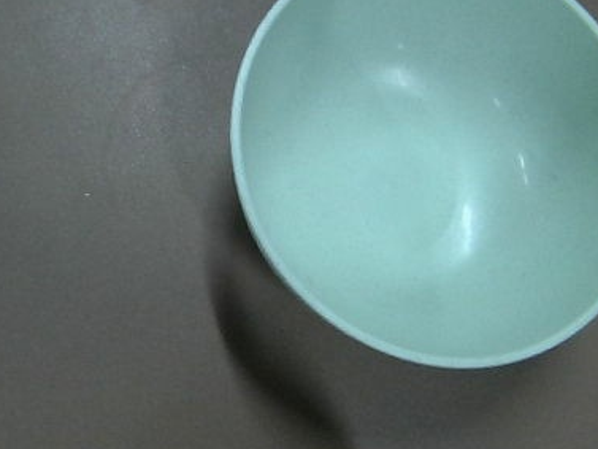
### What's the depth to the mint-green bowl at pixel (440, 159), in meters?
0.284 m

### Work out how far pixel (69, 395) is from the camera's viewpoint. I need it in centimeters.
24.0 cm

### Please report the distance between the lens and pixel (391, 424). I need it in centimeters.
26.4 cm

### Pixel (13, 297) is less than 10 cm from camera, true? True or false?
False

